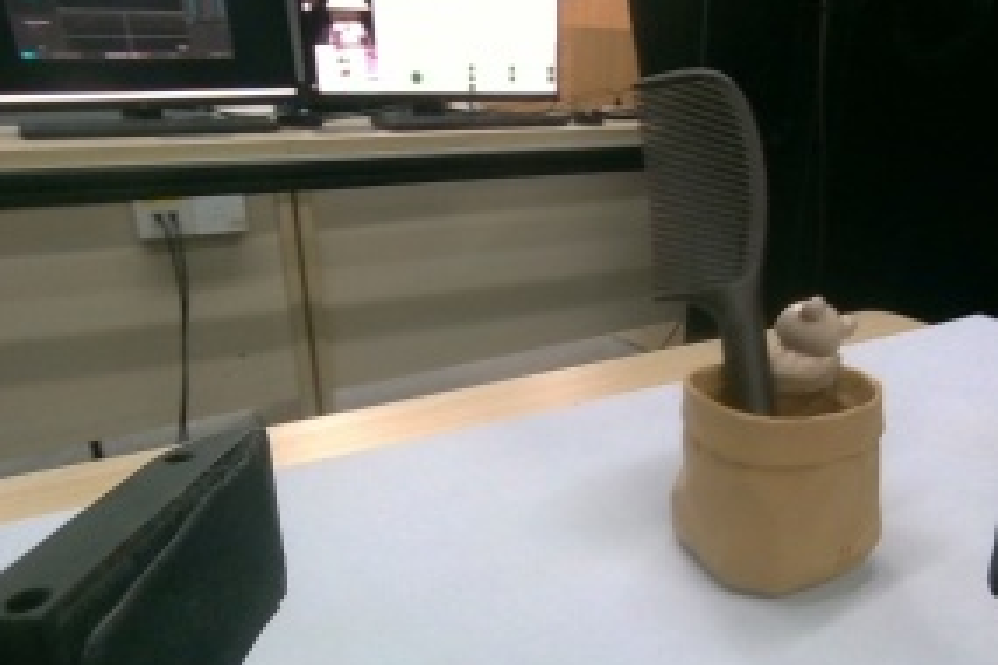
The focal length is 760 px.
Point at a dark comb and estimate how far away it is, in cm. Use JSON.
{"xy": [709, 211], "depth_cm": 31.8}
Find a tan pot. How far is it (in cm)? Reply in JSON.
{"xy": [779, 481], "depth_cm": 27.5}
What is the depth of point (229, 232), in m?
1.31
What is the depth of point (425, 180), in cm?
113.7
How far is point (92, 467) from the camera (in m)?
0.43
